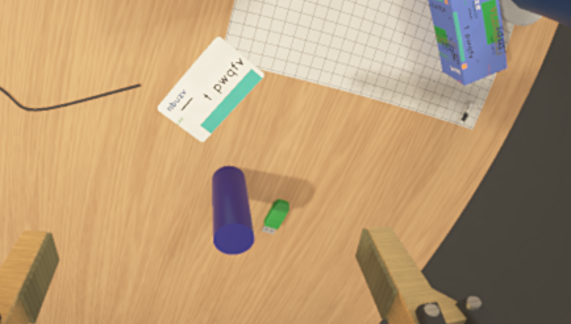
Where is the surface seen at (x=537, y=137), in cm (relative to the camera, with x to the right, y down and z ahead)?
(90.0, -8.1, 123.4)

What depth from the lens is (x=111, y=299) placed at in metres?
0.449

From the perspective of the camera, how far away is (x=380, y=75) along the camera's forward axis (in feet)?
1.189

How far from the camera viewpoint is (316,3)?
31.9 cm

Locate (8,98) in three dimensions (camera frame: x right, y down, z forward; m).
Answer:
(-0.254, -0.060, 0.304)

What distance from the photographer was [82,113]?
1.076ft

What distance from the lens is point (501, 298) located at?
1686 millimetres

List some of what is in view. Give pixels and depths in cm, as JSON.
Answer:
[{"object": "card", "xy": [211, 90], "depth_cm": 34.0}, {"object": "cylinder", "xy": [230, 211], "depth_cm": 31.8}, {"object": "bolt", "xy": [469, 109], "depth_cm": 38.9}, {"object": "plug", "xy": [275, 216], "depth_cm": 40.9}]

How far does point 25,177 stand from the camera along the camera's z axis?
34.7 centimetres

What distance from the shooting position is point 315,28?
330 millimetres

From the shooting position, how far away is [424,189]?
440 millimetres
